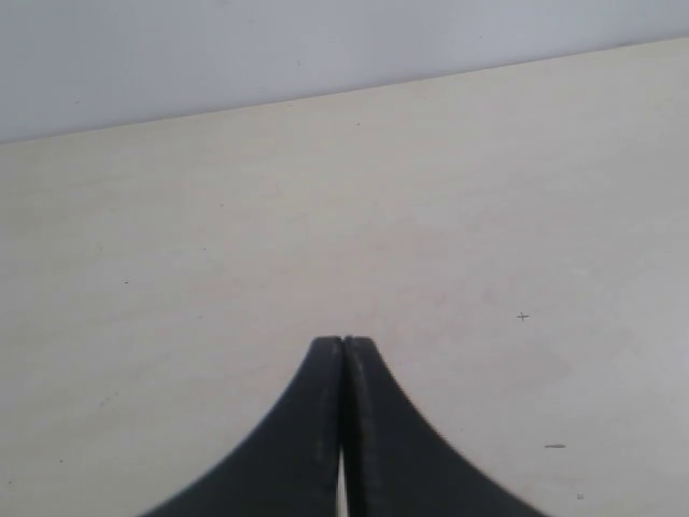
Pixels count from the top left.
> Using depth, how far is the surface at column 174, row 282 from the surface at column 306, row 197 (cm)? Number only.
15.5
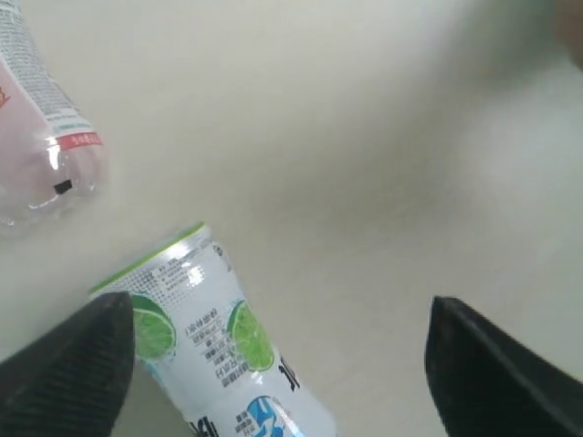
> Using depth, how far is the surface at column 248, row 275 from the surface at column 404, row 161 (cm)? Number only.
13.1
